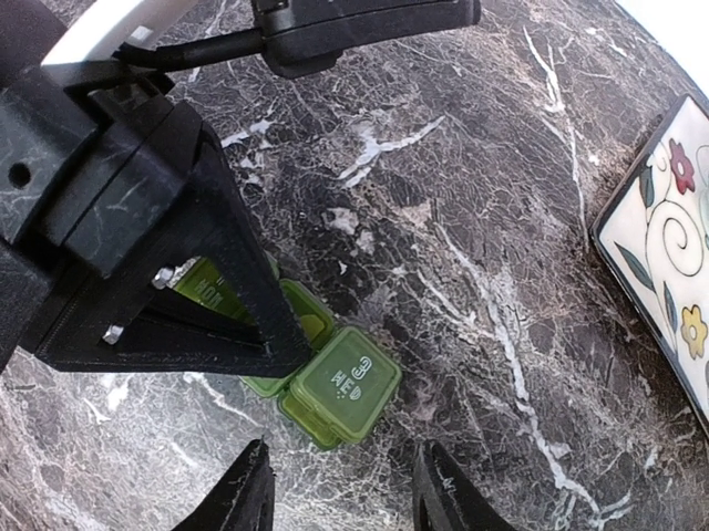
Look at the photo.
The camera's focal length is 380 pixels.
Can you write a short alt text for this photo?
A black robot gripper reaches down to small plastic containers on a dark marbled surface, with a floral-patterned item at the right.

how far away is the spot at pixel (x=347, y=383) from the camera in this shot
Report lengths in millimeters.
118 mm.

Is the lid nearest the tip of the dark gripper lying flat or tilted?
It is tilted.

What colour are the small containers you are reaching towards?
Green

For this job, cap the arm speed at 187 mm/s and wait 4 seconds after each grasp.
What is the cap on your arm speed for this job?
187 mm/s

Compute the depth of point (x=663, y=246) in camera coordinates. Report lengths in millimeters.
171 mm.

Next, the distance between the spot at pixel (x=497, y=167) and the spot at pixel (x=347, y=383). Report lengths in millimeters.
138 mm.

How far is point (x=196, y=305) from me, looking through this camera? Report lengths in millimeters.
117 mm.

